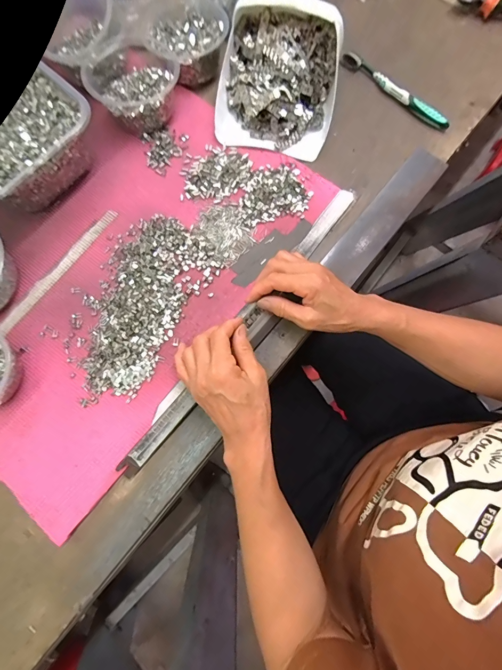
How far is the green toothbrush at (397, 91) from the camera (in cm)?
46.6
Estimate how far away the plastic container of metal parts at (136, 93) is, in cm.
44.0
